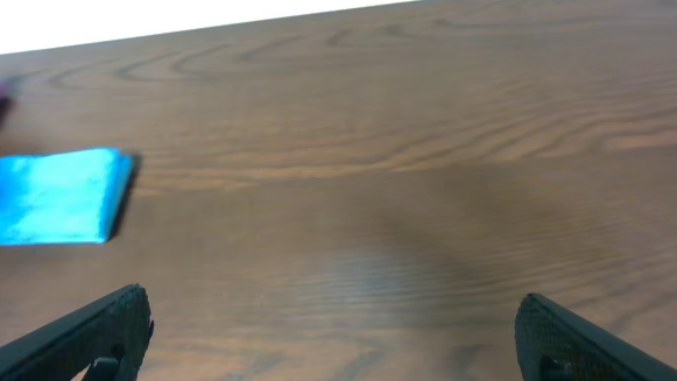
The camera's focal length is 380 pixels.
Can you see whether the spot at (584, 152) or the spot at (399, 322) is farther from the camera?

the spot at (584, 152)

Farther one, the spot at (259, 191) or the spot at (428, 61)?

the spot at (428, 61)

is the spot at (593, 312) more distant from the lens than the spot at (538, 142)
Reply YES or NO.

NO

